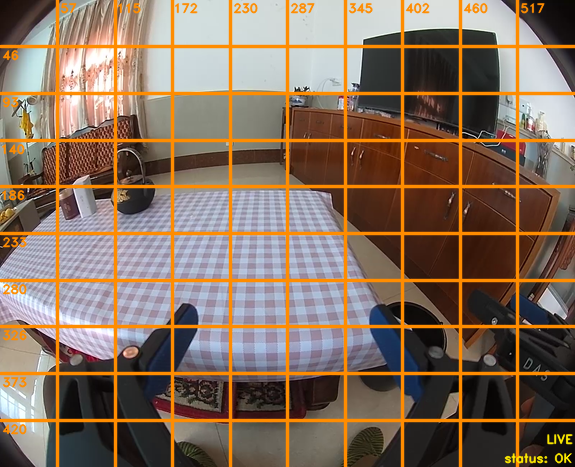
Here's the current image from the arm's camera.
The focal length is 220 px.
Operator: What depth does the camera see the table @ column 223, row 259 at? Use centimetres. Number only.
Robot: 39.6
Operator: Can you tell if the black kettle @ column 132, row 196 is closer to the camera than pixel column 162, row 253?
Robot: no
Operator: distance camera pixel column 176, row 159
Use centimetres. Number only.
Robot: 240.5
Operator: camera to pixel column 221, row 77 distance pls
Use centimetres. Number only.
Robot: 198.3
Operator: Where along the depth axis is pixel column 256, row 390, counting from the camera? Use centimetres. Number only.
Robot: 49.7
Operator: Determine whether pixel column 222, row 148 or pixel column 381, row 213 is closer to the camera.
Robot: pixel column 381, row 213
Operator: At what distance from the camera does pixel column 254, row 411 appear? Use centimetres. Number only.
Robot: 44.4
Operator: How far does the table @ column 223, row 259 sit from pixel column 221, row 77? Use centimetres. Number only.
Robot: 264.2
